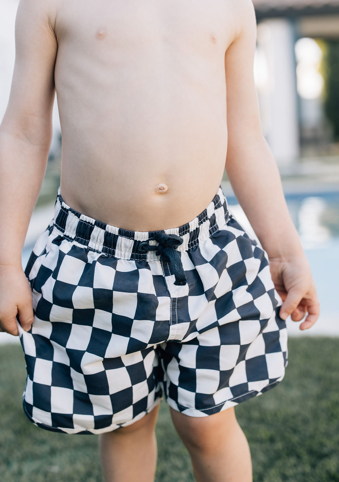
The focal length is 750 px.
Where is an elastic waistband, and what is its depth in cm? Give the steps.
Position in the image: (134, 238)
Edges: (54, 228), (225, 224)
Span in the image = sqrt((225 - 54)**2 + (228 - 224)**2) = 171 px
Physical span ~ 19.3 cm
Distance from the camera = focal length * physical span / span in the image = 750 * 19.3 / 171 = 84.6 cm
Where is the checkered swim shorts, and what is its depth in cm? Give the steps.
Position in the image: (146, 321)
Edges: (21, 342), (281, 302)
Span in the image = sqrt((281 - 21)**2 + (342 - 302)**2) = 263 px
Physical span ~ 29.9 cm
Distance from the camera = focal length * physical span / span in the image = 750 * 29.9 / 263 = 85.3 cm
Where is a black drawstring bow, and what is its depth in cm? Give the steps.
Position in the image: (168, 253)
Edges: (155, 234), (186, 282)
Span in the image = sqrt((186 - 155)**2 + (282 - 234)**2) = 57 px
Physical span ~ 6.4 cm
Distance from the camera = focal length * physical span / span in the image = 750 * 6.4 / 57 = 84.2 cm
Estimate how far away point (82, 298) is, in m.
0.815
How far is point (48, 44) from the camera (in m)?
0.840
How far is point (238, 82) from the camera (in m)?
0.925
